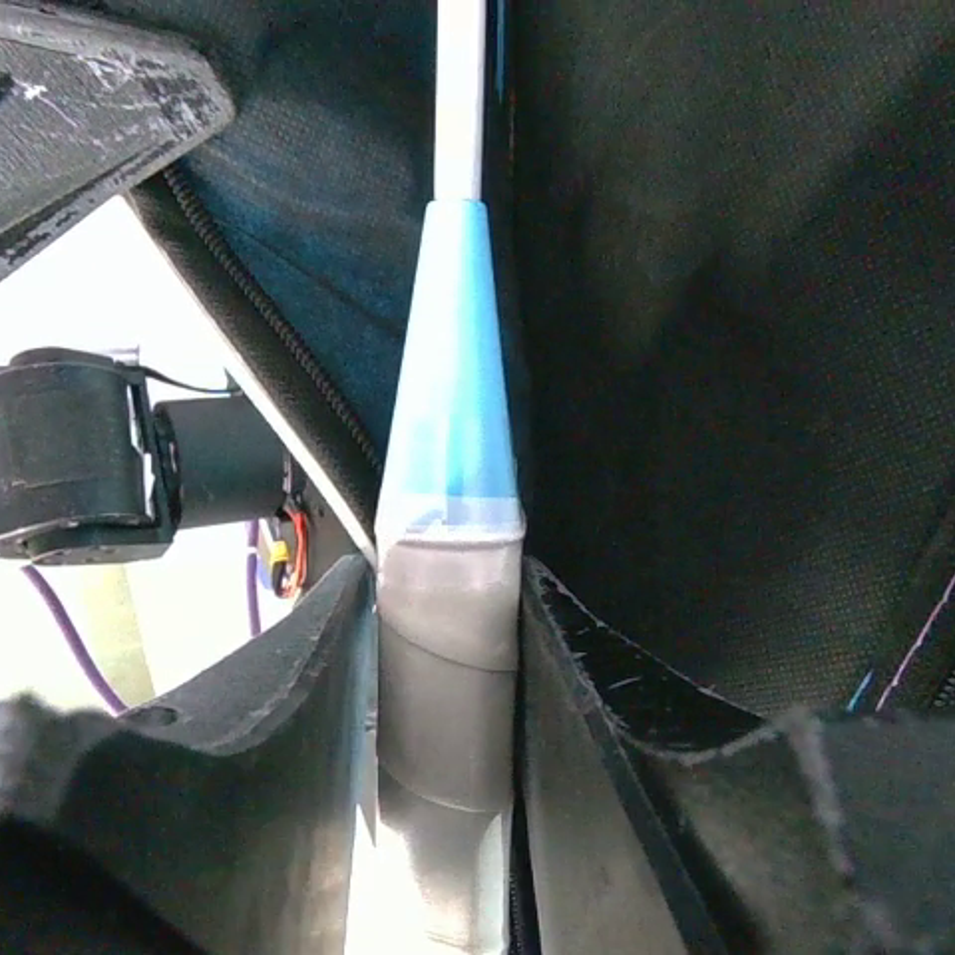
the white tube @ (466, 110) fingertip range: 8 cm
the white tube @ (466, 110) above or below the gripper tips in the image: above
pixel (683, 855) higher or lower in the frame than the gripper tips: lower
